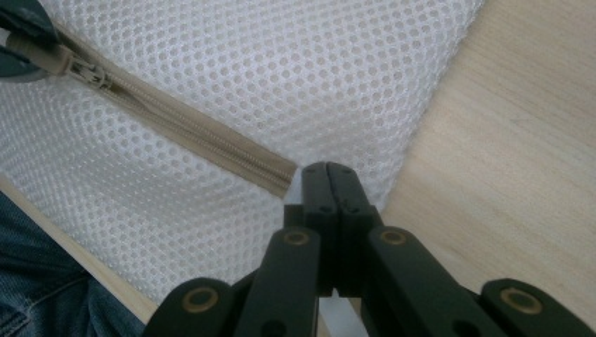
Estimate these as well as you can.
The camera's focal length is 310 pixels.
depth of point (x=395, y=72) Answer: The depth is 11.0 centimetres.
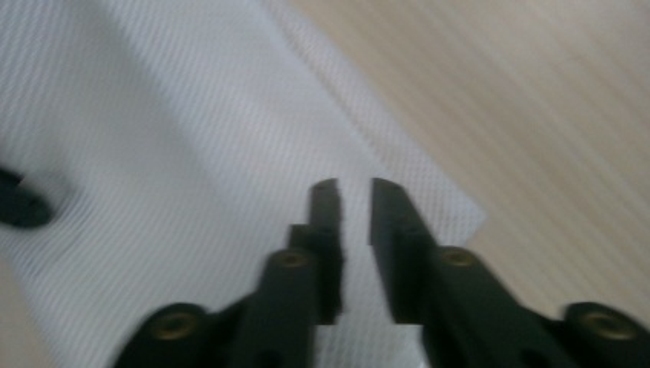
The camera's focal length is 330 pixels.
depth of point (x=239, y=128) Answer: The depth is 18.8 centimetres.
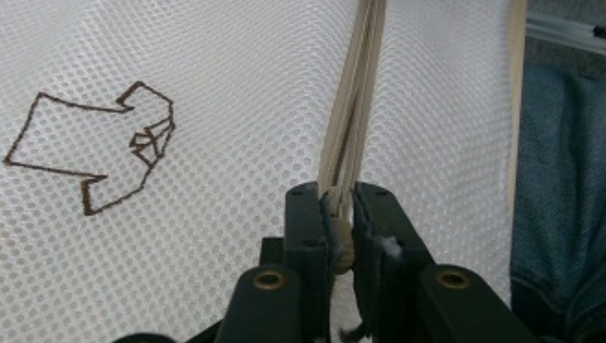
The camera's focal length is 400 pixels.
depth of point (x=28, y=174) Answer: The depth is 15.9 centimetres.
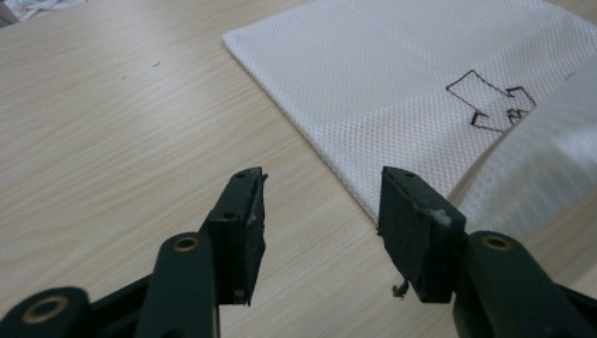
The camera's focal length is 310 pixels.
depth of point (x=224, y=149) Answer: The depth is 23.0 centimetres.
